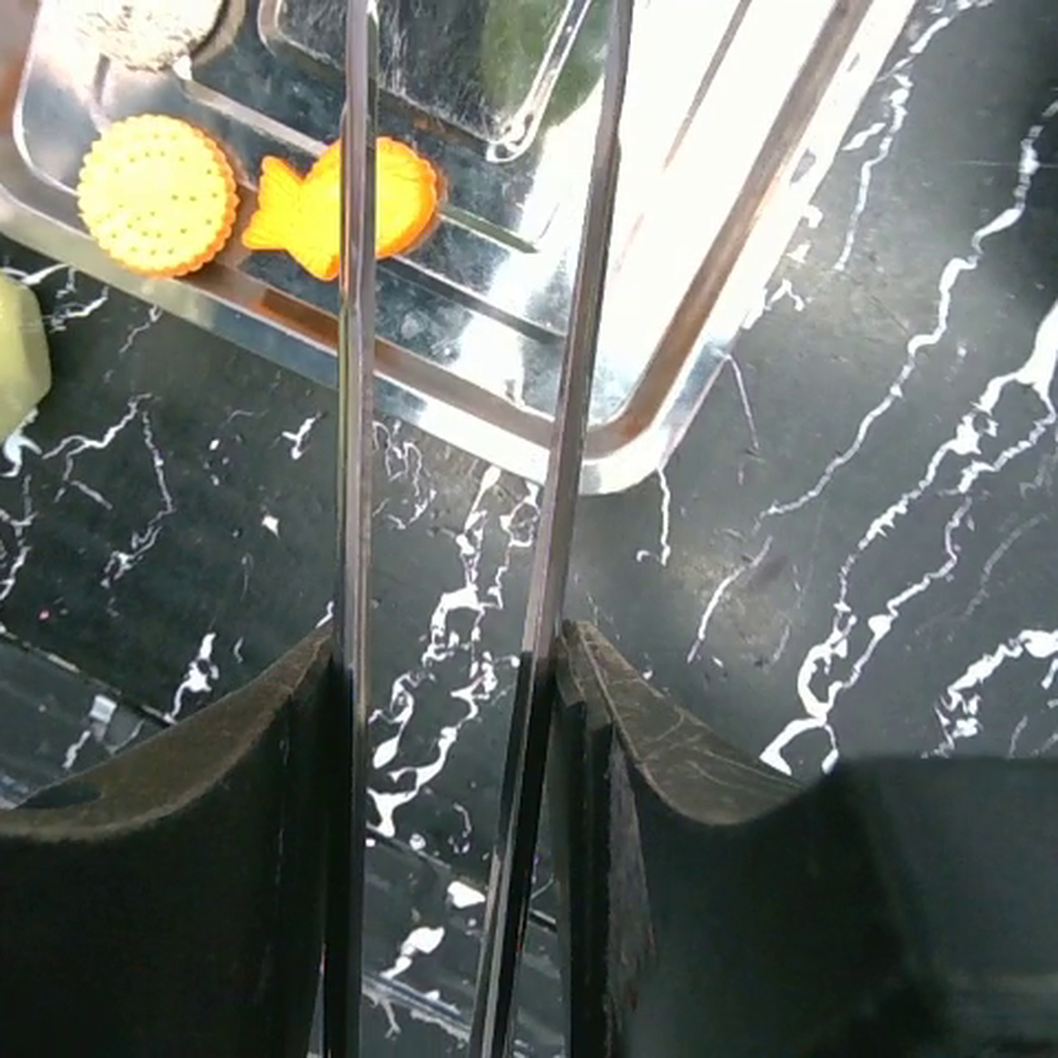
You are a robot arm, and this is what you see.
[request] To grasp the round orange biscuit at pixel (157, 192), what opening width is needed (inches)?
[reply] Approximately 2 in.
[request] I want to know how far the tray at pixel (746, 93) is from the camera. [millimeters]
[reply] About 256 mm.
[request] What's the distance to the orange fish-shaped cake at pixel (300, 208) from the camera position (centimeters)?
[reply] Depth: 26 cm.
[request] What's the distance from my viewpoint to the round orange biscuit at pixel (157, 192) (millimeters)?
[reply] 264 mm, roughly.
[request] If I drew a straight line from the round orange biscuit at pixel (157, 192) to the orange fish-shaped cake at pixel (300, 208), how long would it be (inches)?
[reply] 2 in or so.
